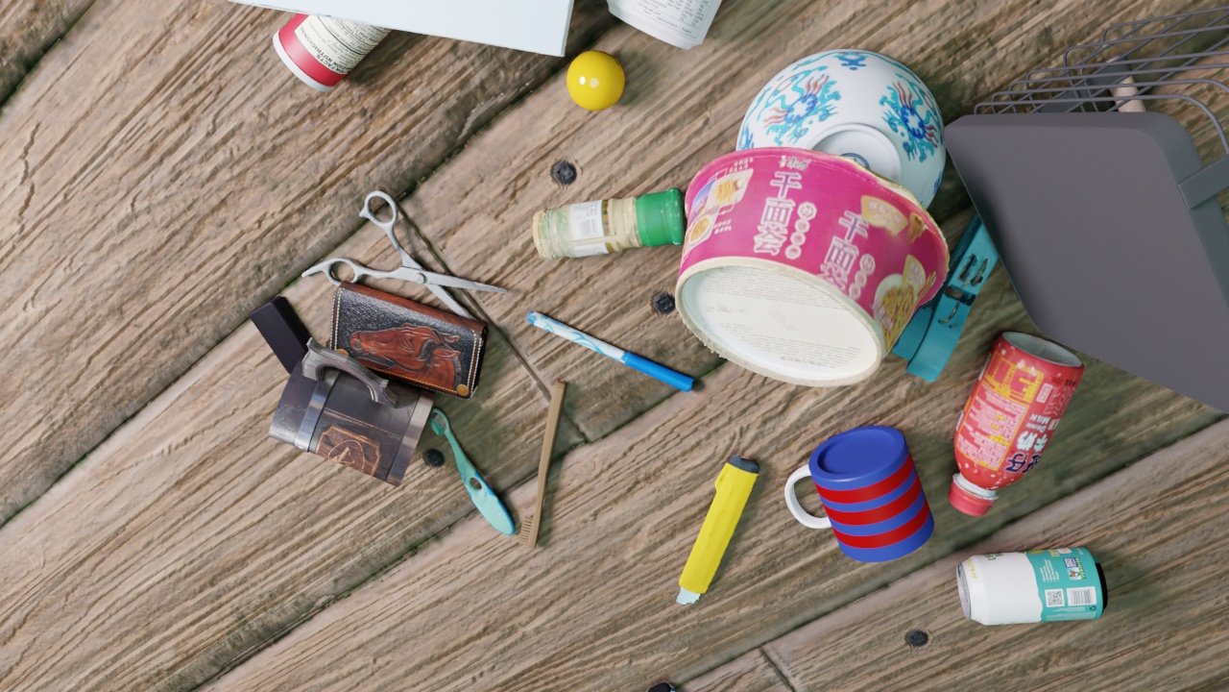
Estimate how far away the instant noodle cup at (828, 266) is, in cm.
57.3
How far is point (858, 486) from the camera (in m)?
0.653
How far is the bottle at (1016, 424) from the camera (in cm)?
65.2
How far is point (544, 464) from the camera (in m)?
0.740
